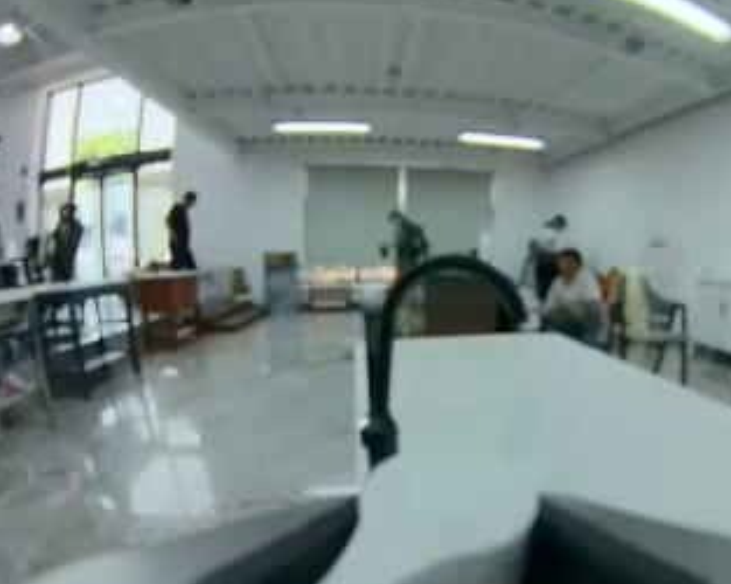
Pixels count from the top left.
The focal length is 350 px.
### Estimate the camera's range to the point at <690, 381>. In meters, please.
1.85 m

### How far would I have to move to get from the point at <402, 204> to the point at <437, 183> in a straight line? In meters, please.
0.61 m

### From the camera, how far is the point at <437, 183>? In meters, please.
5.04 m

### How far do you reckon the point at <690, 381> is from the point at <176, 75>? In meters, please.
5.63 m

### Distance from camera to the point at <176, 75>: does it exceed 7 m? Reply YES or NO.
NO

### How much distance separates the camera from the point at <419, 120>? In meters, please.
4.62 m

